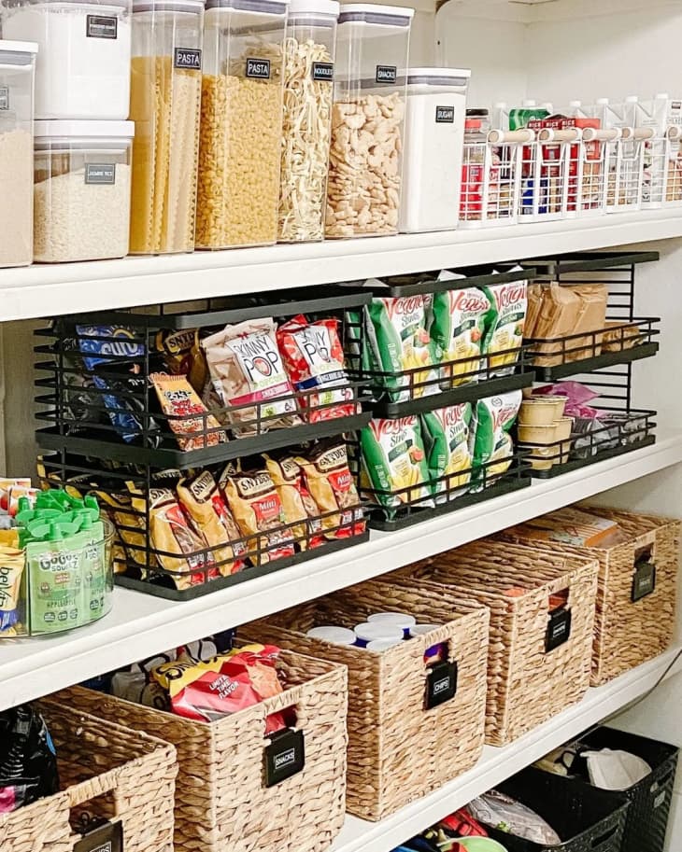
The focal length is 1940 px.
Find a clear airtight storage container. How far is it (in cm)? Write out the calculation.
Pixel: (433, 148)
Edges: (427, 229), (438, 68)
Size in the image = √((438 − 427)² + (229 − 68)²) = 161 px
True size ≈ 25.6 cm
Distance = focal length × true size ÷ size in the image = 1940 × 25.6 ÷ 161 = 308.5 cm
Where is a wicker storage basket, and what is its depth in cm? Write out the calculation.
Pixel: (398, 691)
Edges: (359, 584), (433, 788)
Size in the image = √((433 − 359)² + (788 − 584)²) = 217 px
True size ≈ 35.8 cm
Distance = focal length × true size ÷ size in the image = 1940 × 35.8 ÷ 217 = 320.1 cm
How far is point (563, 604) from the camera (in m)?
3.582
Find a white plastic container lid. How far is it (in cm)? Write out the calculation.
Pixel: (84, 129)
Edges: (34, 129), (134, 130)
Size in the image = √((134 − 34)² + (130 − 129)²) = 100 px
True size ≈ 13.1 cm
Distance = focal length × true size ÷ size in the image = 1940 × 13.1 ÷ 100 = 254.1 cm
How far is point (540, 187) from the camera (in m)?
3.436
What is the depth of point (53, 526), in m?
2.635
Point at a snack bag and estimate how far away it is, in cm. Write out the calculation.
Pixel: (250, 376)
Edges: (232, 326), (268, 428)
Size in the image = √((268 − 232)² + (428 − 326)²) = 108 px
True size ≈ 16.4 cm
Distance = focal length × true size ÷ size in the image = 1940 × 16.4 ÷ 108 = 294.6 cm
